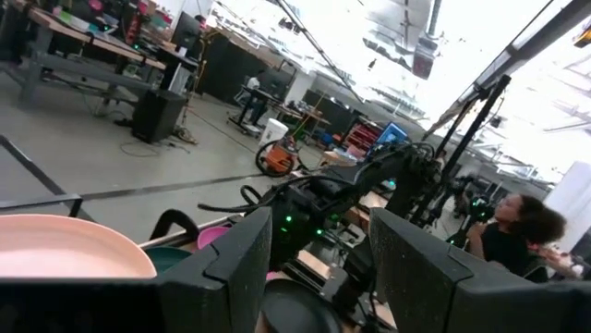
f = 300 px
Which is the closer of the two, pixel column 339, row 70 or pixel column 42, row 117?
pixel column 42, row 117
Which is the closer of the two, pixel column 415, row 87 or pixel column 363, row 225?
pixel column 363, row 225
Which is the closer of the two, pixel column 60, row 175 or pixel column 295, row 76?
pixel column 60, row 175
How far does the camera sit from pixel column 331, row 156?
approx. 2.4 m
